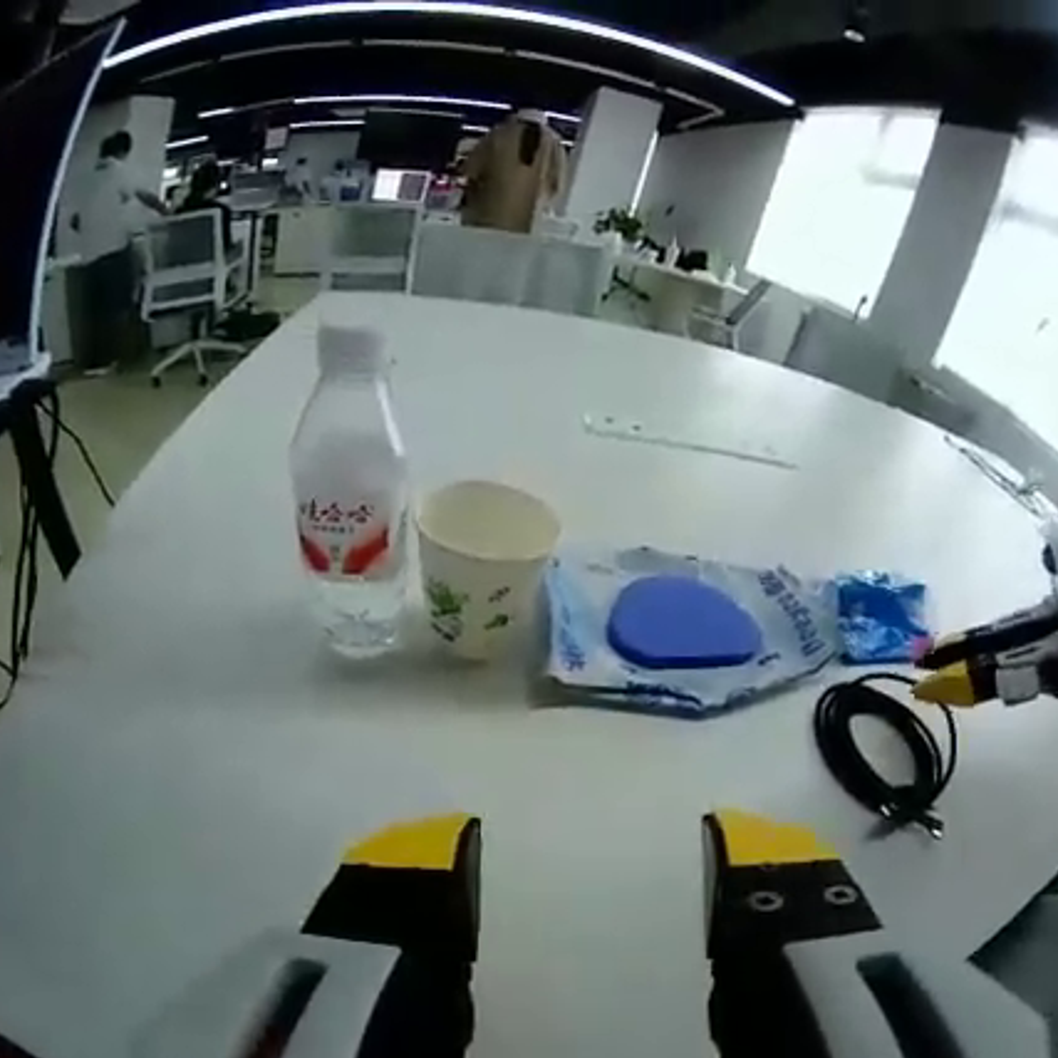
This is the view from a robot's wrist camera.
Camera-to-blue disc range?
0.337 m
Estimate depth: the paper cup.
0.269 m
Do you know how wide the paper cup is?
0.060 m
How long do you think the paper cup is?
0.093 m
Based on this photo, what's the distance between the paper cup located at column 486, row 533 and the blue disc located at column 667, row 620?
0.134 m
